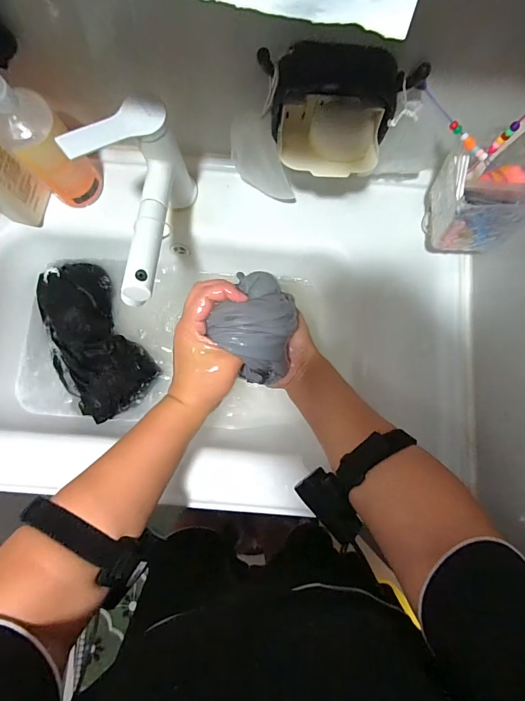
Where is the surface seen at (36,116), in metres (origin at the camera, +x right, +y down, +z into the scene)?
(-0.246, -0.254, 0.410)

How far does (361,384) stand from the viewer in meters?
0.515

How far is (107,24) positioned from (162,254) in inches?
10.44

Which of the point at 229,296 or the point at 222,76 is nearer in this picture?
the point at 229,296

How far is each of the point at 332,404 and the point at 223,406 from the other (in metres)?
0.233

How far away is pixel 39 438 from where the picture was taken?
56.3 centimetres

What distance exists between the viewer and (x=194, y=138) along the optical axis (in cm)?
52.7

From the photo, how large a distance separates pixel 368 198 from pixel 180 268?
29.9 cm

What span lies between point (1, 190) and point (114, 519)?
0.418 metres

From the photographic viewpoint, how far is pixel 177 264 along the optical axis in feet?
1.915

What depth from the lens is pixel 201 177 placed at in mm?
541

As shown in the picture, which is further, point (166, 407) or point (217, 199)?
point (217, 199)

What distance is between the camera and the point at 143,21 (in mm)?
428

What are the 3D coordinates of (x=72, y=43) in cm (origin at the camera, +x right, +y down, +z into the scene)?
(-20.8, -33.7, 41.4)

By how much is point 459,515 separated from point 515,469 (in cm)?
15.6

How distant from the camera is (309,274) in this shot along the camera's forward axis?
57.1cm

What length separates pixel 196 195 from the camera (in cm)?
54.1

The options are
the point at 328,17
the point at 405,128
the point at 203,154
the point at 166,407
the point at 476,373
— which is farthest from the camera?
the point at 203,154

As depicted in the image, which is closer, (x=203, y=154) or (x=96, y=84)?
(x=96, y=84)

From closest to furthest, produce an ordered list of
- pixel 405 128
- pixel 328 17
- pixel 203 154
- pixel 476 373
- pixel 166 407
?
pixel 328 17 < pixel 166 407 < pixel 405 128 < pixel 476 373 < pixel 203 154

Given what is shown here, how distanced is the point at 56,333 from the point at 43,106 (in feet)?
0.958

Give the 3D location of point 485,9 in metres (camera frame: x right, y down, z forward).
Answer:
(0.222, -0.338, 0.375)

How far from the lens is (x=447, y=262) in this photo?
20.73 inches
